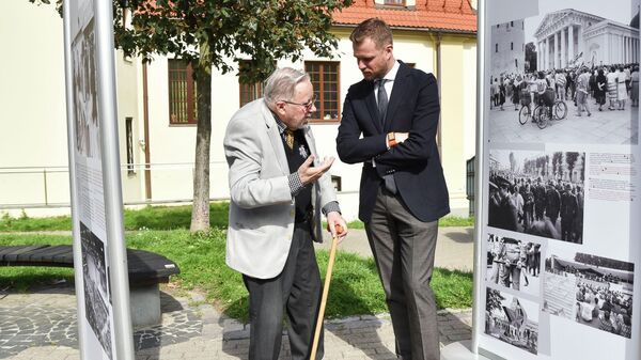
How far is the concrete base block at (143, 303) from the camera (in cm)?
557.8
